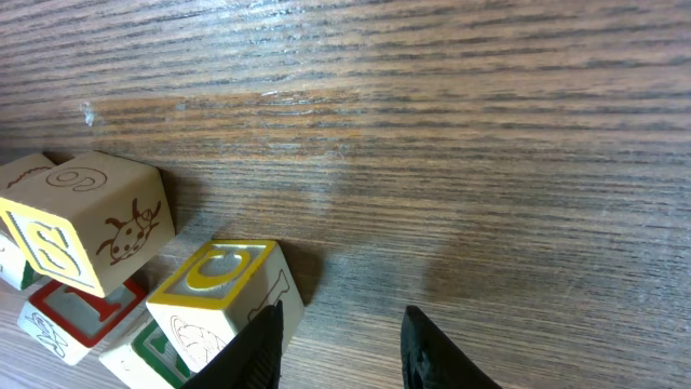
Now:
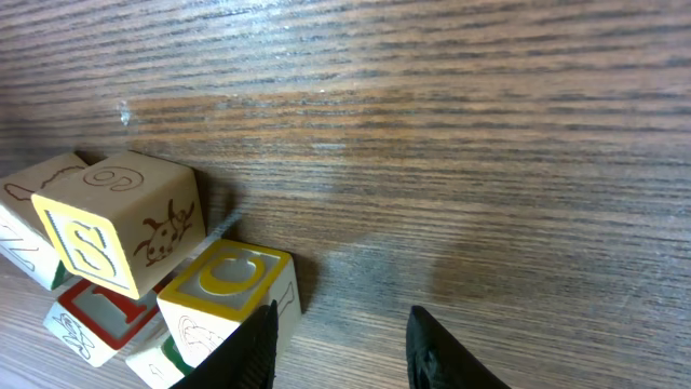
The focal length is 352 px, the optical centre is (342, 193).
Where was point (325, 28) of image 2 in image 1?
[272, 31]
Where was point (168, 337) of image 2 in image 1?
[139, 334]
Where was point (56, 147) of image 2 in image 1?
[24, 148]
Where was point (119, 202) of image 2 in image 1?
[79, 202]
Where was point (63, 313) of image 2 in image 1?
[34, 313]
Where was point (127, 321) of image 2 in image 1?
[101, 319]
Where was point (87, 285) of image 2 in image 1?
[59, 285]
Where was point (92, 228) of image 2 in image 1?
[53, 228]
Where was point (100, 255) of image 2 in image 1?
[64, 255]
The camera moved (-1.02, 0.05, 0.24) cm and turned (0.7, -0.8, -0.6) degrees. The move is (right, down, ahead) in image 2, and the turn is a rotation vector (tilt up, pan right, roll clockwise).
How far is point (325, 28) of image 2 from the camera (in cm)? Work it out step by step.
Match in image 1: (272, 31)
Lens distortion: small
Without the rotation = (272, 31) rotated by (-0.7, 0.8, 0.6) degrees = (279, 36)
Parallax in x = 279 - 325 = -46 px
Pixels from centre = 279 - 342 = -63 px
Depth = (focal length * move right - pixels from centre * move ahead) / parallax = (352 * (-1.02) - (-63) * 0.24) / (-46) = (-359.04 - (-15.12)) / (-46) = -343.92 / (-46) = 7.5 cm
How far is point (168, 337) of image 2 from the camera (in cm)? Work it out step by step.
Match in image 1: (139, 334)
Lens distortion: small
Without the rotation = (139, 334) rotated by (-0.7, 0.8, 0.6) degrees = (143, 336)
Parallax in x = 143 - 168 = -25 px
Pixels from centre = 143 - 342 = -199 px
Depth = (focal length * move right - pixels from centre * move ahead) / parallax = (352 * (-1.02) - (-199) * 0.24) / (-25) = (-359.04 - (-47.76)) / (-25) = -311.28 / (-25) = 12.5 cm
